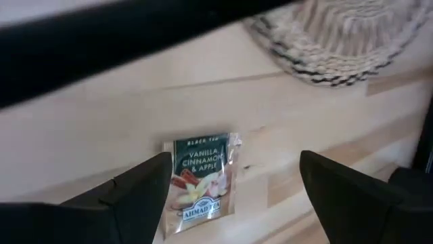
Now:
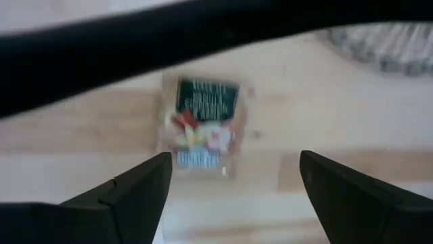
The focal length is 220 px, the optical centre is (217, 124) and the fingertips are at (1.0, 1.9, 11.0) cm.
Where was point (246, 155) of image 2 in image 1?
[241, 188]
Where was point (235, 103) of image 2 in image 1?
[227, 150]
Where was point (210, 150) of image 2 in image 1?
[211, 197]
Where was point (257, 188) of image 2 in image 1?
[253, 210]
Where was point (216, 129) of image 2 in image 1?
[214, 178]
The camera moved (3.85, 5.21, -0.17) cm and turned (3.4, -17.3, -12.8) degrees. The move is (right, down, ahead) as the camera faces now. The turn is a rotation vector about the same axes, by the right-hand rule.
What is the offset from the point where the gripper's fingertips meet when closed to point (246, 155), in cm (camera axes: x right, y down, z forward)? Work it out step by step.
In image 1: (241, 188)
Lens distortion: small
With the camera's turn undone = (241, 188) rotated by (-3.4, 17.3, 12.8) degrees = (295, 220)
Shift in y = 220 - 155 = 65 px
Pixels from centre = 220 - 124 = 96 px
Depth = (focal length × move down - pixels from centre × move ahead) / shift = (220 × 5.21 - 96 × (-0.17)) / 65 = (1146.2 - (-16.32)) / 65 = 1162.52 / 65 = 17.9 cm
Right of the camera = (x - centre x) × depth / focal length = (246 - 217) × 17.9 / 220 = 2.4 cm
Down from the camera = (y - centre y) × depth / focal length = (155 - 124) × 17.9 / 220 = 2.5 cm
From the fingertips = (right, down, depth) - fingertips = (2.4, 2.5, 17.9) - (1.0, 1.9, 11.0) = (1.4, 0.6, 6.9) cm
Between the fingers? no
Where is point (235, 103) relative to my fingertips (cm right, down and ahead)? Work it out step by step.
In image 1: (227, 150)
Lens distortion: small
With the camera's turn undone = (227, 150) rotated by (-3.4, 17.3, 12.8) degrees = (288, 175)
Shift in y = 175 - 103 = 72 px
Pixels from centre = 175 - 124 = 51 px
Depth = (focal length × move down - pixels from centre × move ahead) / shift = (220 × 5.21 - 51 × (-0.17)) / 72 = (1146.2 - (-8.67)) / 72 = 1154.87 / 72 = 16.0 cm
Right of the camera = (x - centre x) × depth / focal length = (235 - 217) × 16.0 / 220 = 1.3 cm
Down from the camera = (y - centre y) × depth / focal length = (103 - 124) × 16.0 / 220 = -1.5 cm
From the fingertips = (right, down, depth) - fingertips = (1.3, -1.5, 16.0) - (1.0, 1.9, 11.0) = (0.3, -3.4, 5.0) cm
Between the fingers? no
